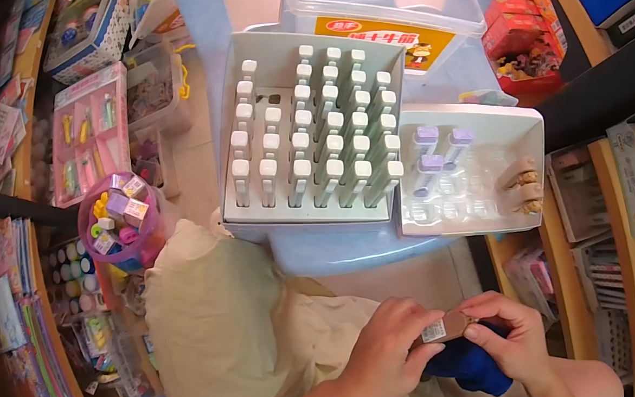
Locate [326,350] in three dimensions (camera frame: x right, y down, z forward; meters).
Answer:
(0.005, 0.216, 0.442)

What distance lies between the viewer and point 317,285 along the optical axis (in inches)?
29.02

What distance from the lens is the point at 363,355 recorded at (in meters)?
0.280

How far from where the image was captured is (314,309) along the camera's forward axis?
2.231 ft

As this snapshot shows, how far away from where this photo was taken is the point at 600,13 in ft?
0.833

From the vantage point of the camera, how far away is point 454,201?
0.347 m

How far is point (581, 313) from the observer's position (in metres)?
0.460

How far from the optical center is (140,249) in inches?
20.49

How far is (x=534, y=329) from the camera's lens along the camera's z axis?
0.254m

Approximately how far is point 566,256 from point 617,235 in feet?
0.574

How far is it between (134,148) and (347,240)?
0.647 metres

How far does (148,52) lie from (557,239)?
1.049m

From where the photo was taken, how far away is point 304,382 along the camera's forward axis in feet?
1.176

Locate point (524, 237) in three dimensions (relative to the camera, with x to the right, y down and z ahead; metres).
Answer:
(0.460, 0.093, 0.643)

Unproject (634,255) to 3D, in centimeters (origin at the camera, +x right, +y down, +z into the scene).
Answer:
(42.4, 8.5, 29.6)
